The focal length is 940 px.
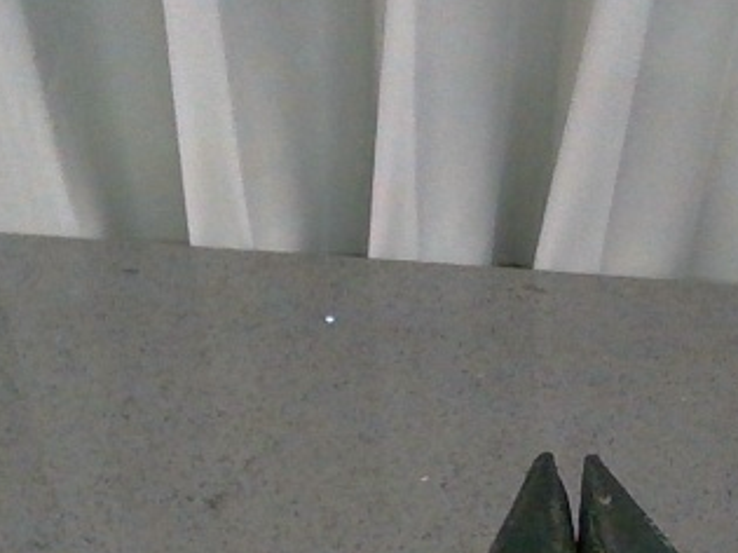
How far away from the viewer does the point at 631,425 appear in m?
0.51

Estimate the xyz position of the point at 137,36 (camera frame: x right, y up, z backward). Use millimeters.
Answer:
(-151, 158, -636)

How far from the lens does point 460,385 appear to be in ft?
1.80

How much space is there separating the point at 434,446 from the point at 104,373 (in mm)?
205

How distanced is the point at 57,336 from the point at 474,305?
0.870ft

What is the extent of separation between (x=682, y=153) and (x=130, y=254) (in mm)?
393

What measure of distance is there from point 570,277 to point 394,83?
18.7 cm

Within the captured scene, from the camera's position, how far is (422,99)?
1.932ft

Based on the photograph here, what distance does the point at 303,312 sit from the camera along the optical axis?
621 millimetres

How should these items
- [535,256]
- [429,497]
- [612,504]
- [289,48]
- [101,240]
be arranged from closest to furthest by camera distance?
[612,504] < [429,497] < [289,48] < [535,256] < [101,240]

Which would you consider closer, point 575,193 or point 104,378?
point 104,378

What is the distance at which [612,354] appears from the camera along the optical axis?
57.2 centimetres

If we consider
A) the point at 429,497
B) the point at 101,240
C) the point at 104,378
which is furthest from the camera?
the point at 101,240

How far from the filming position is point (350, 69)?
0.62 metres

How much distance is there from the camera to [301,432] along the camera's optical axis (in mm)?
517

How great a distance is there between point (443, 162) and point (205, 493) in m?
0.27

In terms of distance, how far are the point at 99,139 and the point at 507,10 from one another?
0.997ft

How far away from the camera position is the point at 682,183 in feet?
2.00

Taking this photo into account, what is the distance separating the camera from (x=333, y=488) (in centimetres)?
47.8

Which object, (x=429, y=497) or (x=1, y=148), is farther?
(x=1, y=148)

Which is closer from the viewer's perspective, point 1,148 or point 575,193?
point 575,193

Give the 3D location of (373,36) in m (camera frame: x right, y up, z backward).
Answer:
(0.004, 0.154, -0.606)

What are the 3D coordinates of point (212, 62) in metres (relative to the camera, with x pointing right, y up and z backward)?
(-0.096, 0.132, -0.594)
